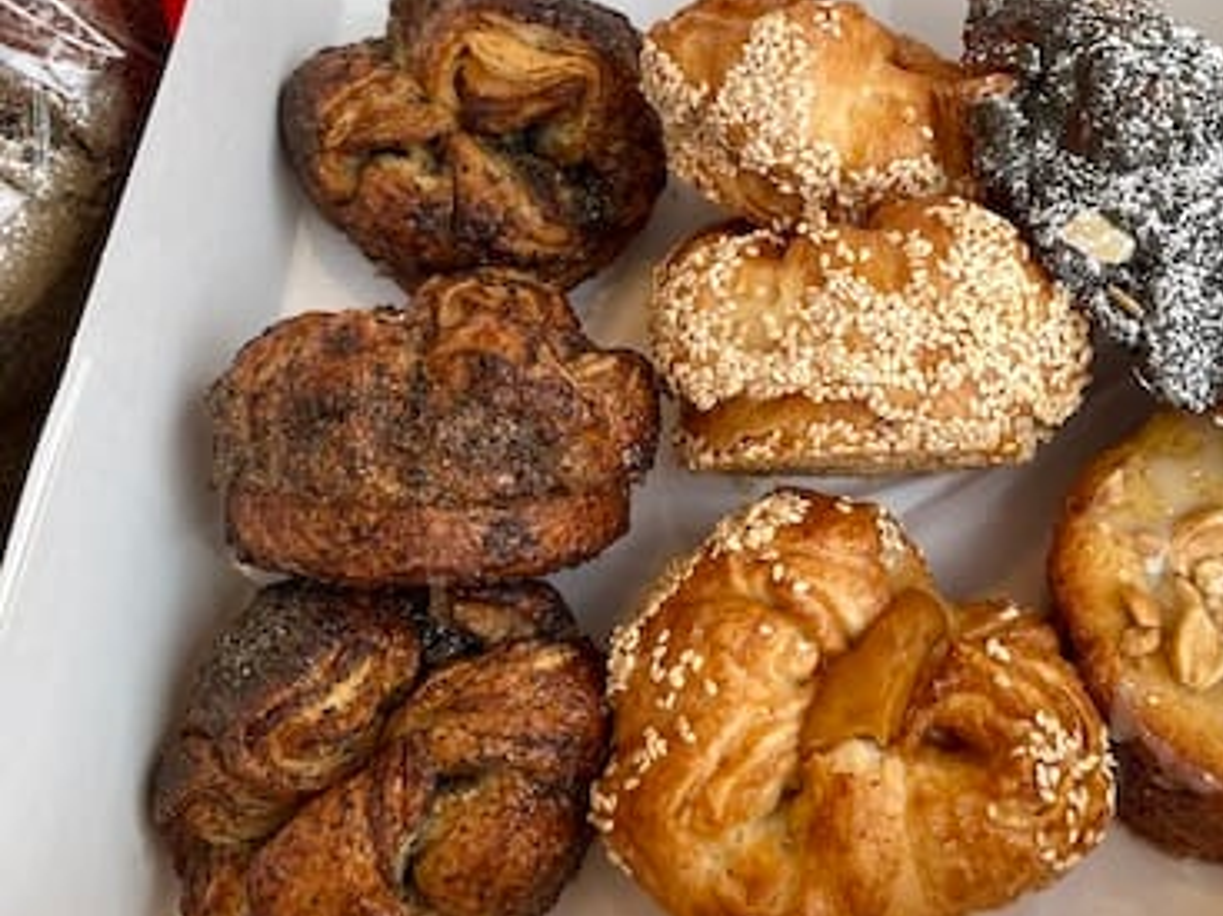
depth of the golden glazed pastry at (841, 741): 52.7 cm
